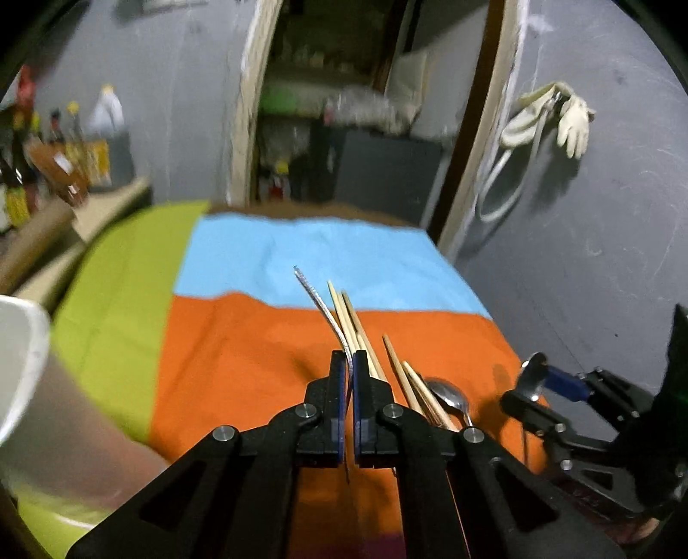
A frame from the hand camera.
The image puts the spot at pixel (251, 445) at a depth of 7 cm.
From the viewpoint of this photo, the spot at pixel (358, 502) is 12 cm away.
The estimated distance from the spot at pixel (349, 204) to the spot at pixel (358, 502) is 106 cm.
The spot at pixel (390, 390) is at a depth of 9 cm.
